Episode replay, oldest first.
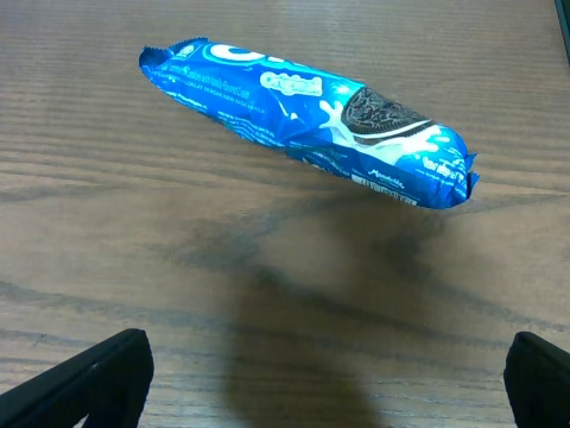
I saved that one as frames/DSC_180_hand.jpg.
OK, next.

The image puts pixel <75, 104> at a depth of 256 millimetres.
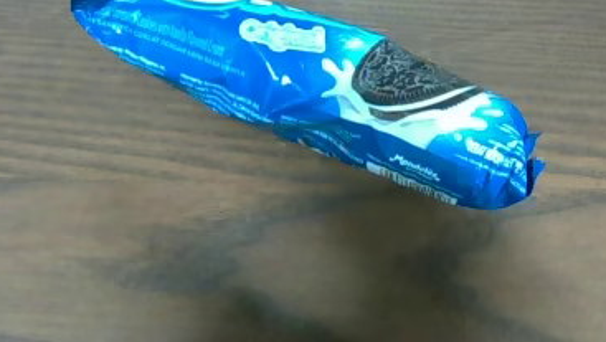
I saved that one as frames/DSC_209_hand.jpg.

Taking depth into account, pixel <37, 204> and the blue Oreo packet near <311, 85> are 121 millimetres apart.
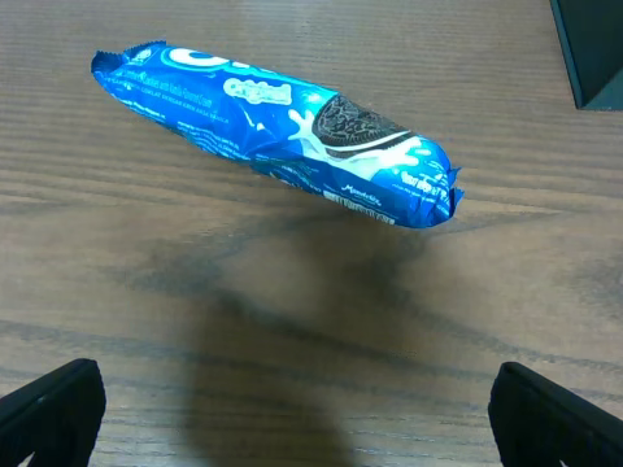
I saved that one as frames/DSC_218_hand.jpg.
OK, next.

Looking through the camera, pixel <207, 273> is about 204 millimetres away.
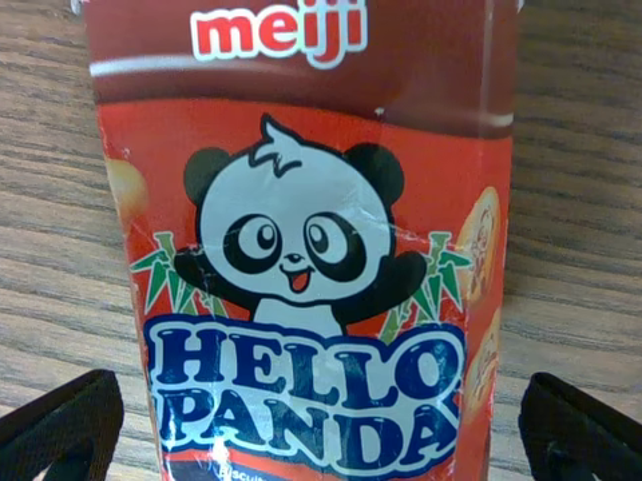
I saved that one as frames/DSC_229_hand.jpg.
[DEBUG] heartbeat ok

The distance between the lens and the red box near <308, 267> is 66 millimetres.
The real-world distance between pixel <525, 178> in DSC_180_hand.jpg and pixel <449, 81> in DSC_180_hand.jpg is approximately 77 millimetres.
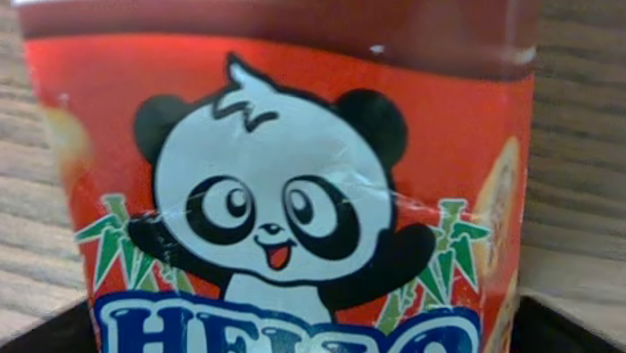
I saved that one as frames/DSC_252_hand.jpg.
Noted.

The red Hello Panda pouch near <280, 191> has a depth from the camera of 51 millimetres.
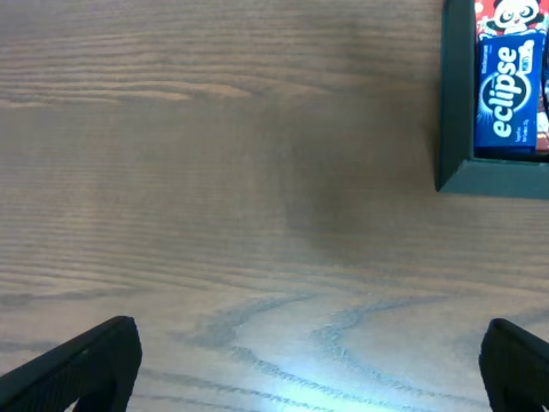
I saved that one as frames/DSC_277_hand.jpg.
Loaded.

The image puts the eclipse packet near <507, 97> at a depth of 232 millimetres.
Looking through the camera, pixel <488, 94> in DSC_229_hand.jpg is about 61 millimetres away.
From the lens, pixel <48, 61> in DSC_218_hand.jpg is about 247 millimetres away.
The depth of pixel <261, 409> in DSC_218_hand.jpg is 183 millimetres.
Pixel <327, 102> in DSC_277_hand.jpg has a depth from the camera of 338 millimetres.
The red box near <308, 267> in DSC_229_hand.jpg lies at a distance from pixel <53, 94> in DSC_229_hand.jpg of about 86 millimetres.
